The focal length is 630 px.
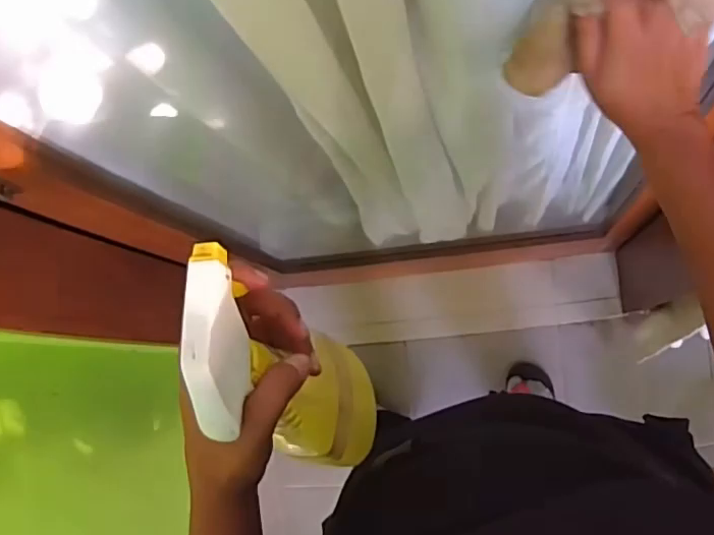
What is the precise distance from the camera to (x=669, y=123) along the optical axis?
0.355 meters

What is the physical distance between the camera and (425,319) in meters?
1.325

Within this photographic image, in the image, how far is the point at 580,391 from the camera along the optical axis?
1232 millimetres

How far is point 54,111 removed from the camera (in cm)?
56.2

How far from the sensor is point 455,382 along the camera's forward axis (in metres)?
1.291

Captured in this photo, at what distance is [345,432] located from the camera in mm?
430

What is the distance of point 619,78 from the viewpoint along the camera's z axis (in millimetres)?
351

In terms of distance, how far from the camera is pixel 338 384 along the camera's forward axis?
1.415ft

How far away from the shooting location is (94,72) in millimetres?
596
